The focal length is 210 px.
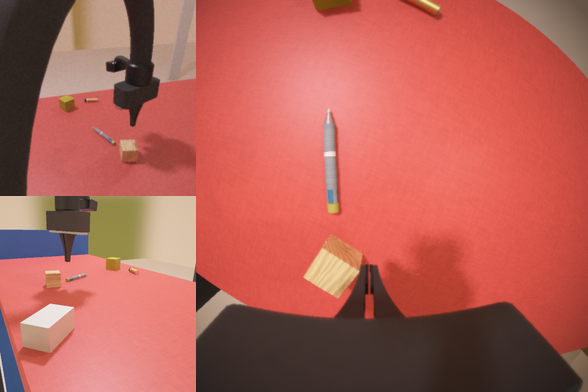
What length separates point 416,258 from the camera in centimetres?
20.3

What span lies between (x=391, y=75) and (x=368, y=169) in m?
0.094

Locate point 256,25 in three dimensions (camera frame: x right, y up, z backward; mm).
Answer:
(-152, 205, -145)

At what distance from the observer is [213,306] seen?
3.479ft

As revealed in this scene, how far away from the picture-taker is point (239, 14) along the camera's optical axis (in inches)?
5.35

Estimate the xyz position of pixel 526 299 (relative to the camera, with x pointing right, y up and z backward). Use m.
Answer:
(0.202, -0.149, -0.232)

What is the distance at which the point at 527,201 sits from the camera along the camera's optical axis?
0.674 ft

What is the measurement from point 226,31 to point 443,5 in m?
0.273

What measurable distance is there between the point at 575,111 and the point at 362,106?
29.4cm

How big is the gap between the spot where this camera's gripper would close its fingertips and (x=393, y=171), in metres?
0.093

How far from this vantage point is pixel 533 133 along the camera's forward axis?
0.635 ft

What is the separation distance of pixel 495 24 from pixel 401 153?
0.211 m

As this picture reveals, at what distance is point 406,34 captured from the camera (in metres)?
0.166

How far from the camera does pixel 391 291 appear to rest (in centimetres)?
20.8

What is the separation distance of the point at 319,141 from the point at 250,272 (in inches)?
6.87

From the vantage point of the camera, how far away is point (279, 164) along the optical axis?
0.176 metres

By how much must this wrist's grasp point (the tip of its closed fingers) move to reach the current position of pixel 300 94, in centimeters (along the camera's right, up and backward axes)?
(-7.1, 14.9, -3.5)

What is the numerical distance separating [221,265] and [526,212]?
38.1 centimetres

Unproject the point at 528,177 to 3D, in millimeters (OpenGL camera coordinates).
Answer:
(157, 21, -201)

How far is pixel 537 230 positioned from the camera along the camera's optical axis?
0.214 meters

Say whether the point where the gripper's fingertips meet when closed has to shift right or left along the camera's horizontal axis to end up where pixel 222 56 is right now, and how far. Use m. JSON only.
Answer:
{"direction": "left", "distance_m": 0.184}
